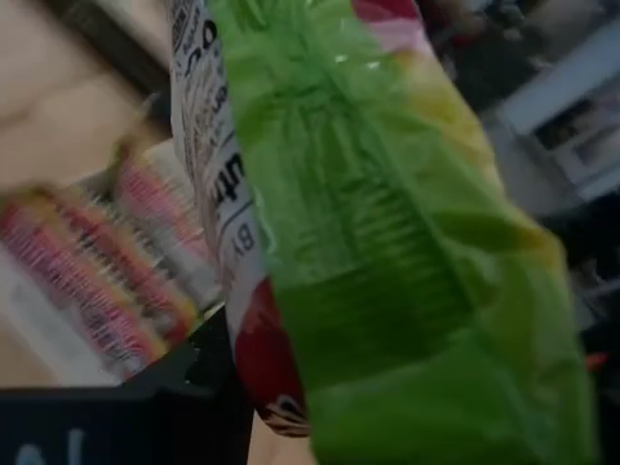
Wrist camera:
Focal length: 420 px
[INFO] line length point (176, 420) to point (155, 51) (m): 0.572
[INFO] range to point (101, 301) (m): 0.218
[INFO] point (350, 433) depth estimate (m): 0.051
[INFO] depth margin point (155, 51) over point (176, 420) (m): 0.479
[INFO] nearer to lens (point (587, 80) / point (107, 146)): point (107, 146)
